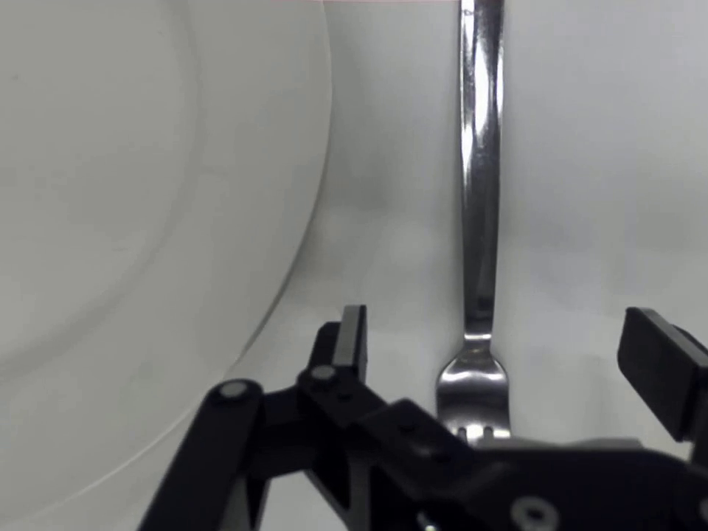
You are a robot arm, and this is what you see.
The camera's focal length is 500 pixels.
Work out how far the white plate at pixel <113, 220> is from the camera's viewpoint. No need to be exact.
6 inches.
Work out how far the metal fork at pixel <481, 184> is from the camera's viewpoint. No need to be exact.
7 inches.
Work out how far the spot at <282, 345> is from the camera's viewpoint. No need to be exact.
7 inches.
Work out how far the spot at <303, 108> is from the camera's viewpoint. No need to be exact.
6 inches.
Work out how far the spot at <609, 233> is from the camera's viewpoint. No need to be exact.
7 inches.
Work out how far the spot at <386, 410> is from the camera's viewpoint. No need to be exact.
4 inches.
